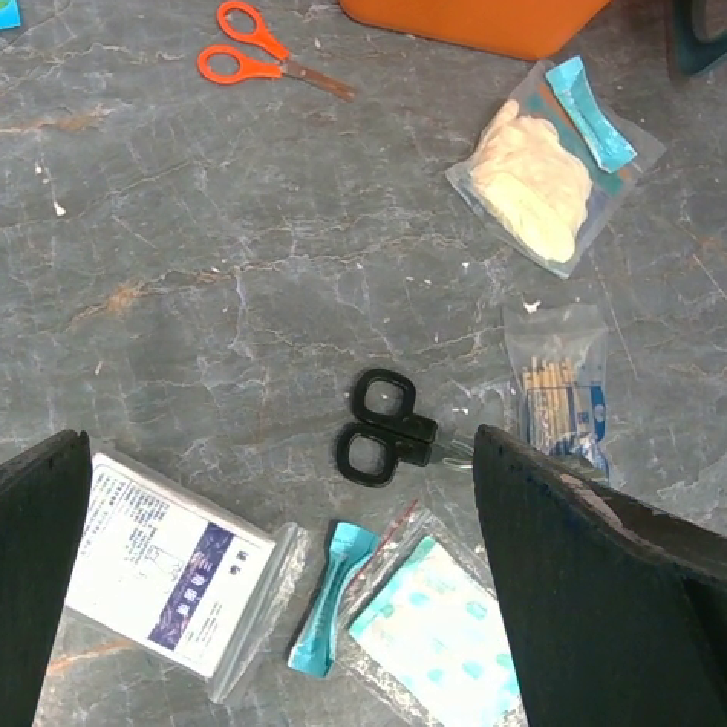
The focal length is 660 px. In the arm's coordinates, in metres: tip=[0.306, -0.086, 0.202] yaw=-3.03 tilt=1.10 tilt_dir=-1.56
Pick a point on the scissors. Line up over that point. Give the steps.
Scissors: at (404, 432)
Going straight down, the gripper lands at: (210, 476)
Offset right in the image ≈ 0.101 m
Offset up in the image ≈ 0.022 m
Image right, in the arm's axes = (cos(yaw), sin(yaw)) = (cos(-3.03), sin(-3.03)) = (-0.994, -0.111)
Image up, in the arm's axes = (-sin(yaw), cos(yaw)) = (0.111, -0.994)
Move = offset right * image right + offset up * image up = 0.101 * (-0.994, -0.111) + 0.022 * (0.111, -0.994) = (-0.098, -0.033) m
New position = tip + move = (0.306, -0.086) + (-0.098, -0.033) = (0.208, -0.119) m
Distance to move = sqrt((-0.098)^2 + (-0.033)^2) = 0.103 m
Already lined up (within 0.02 m)? 0.103 >= 0.02, so no
